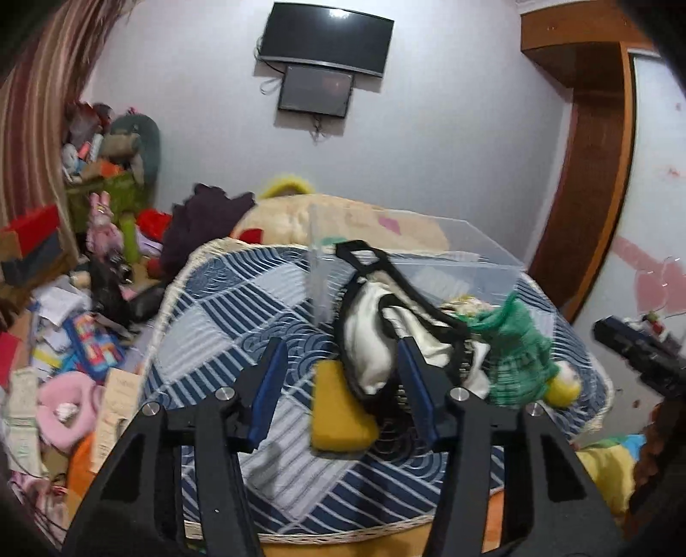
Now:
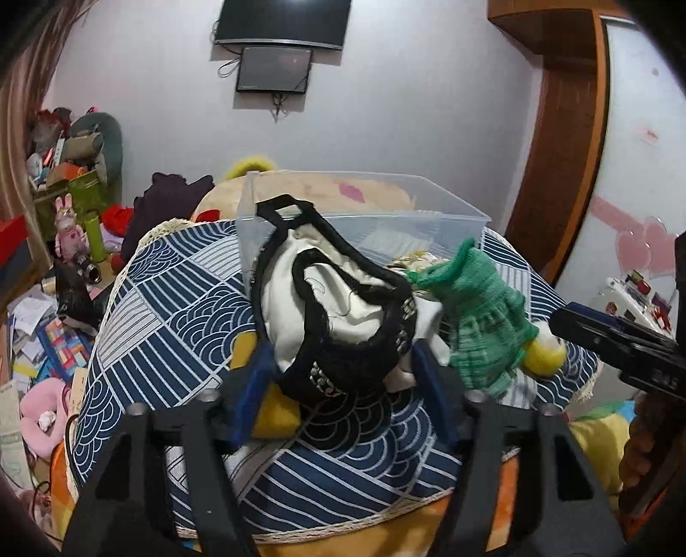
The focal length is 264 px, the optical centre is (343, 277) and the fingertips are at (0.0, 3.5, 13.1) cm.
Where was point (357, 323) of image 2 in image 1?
[430, 356]
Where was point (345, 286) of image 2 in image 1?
[421, 327]
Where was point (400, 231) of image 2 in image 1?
[444, 273]
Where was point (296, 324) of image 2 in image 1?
[383, 356]
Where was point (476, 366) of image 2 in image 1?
[511, 397]
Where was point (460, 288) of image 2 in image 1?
[504, 333]
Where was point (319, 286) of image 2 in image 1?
[401, 326]
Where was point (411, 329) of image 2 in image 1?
[469, 364]
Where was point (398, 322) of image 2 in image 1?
[461, 357]
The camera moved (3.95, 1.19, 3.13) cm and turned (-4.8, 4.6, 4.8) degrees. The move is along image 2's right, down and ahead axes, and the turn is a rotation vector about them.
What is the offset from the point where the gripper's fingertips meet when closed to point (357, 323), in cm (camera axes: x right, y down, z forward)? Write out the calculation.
Match in image 1: (430, 356)
Lens distortion: too large to triangulate
Depth ≈ 12.9 cm
Right of the camera = (x - centre x) · depth / focal length = (357 - 343) · 12.9 / 264 = 0.7 cm
Down from the camera = (y - centre y) · depth / focal length = (323 - 277) · 12.9 / 264 = 2.2 cm
From the fingertips = (right, down, depth) - fingertips = (0.7, 2.2, 12.9) - (0.0, 3.5, 13.1) = (0.7, -1.3, -0.2) cm
Between the fingers? maybe
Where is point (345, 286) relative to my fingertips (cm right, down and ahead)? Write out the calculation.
Match in image 1: (421, 327)
Lens distortion: small
With the camera's turn undone = (421, 327) rotated by (4.8, -4.6, -4.8) degrees = (401, 298)
Disparity in x = 401 - 345 = 56 px
Pixels from centre = 401 - 343 = 58 px
Depth = (focal length · move right - pixels from centre · move ahead) / disparity = (264 · 3.95 - 58 · 3.13) / 56 = (1042.8 - 181.54) / 56 = 861.26 / 56 = 15.4 cm
Right of the camera = (x - centre x) · depth / focal length = (345 - 343) · 15.4 / 264 = 0.1 cm
Down from the camera = (y - centre y) · depth / focal length = (286 - 277) · 15.4 / 264 = 0.5 cm
From the fingertips = (right, down, depth) - fingertips = (0.1, 0.5, 15.4) - (0.0, 3.5, 13.1) = (0.1, -3.0, 2.3) cm
Between the fingers? no
